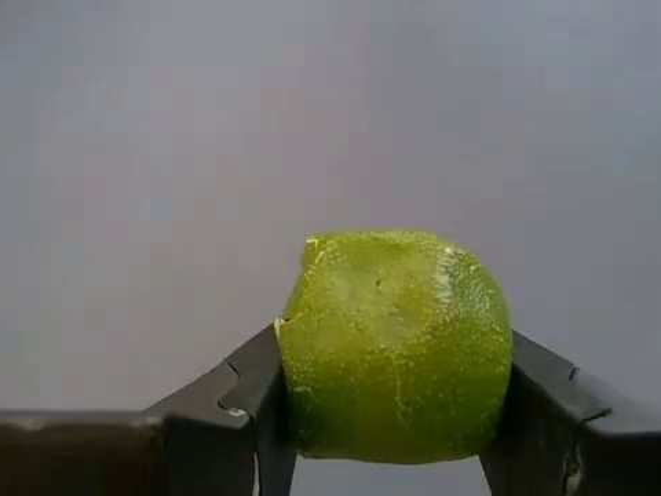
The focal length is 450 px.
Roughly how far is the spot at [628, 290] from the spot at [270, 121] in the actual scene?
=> approx. 20.9 cm
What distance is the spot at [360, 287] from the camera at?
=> approx. 7.6 cm
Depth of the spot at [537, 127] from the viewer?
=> approx. 24.8 cm
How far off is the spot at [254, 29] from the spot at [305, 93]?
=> approx. 4.8 cm
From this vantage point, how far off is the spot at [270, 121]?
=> approx. 23.9 cm
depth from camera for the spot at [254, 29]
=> approx. 25.0 cm
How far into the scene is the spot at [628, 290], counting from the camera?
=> approx. 23.2 cm
